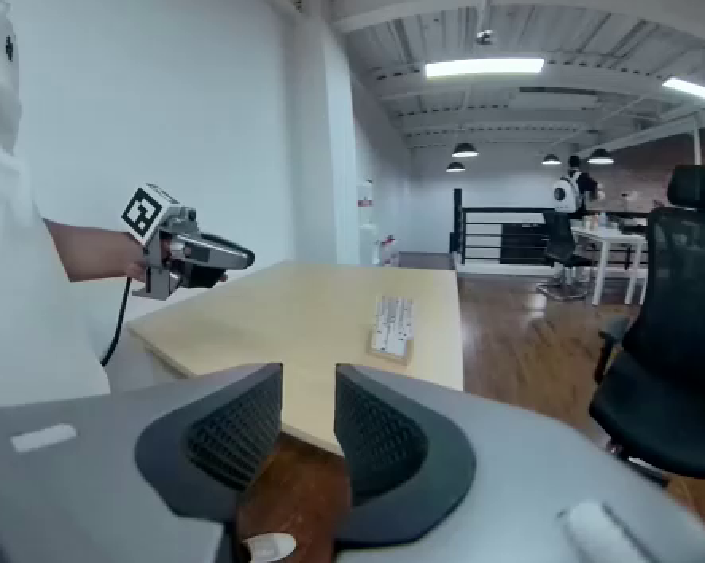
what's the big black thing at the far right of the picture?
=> it's an office chair.
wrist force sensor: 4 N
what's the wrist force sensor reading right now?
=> it's reading 4 N
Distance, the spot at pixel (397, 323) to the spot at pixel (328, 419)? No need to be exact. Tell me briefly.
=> Best guess: 26 centimetres.
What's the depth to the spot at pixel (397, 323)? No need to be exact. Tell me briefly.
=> Estimated at 56 centimetres.
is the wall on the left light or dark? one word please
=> light
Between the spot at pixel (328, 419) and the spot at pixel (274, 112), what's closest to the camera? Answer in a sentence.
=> Pretty sure it's the spot at pixel (328, 419).
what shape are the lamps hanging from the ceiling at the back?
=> they're dome-shaped.
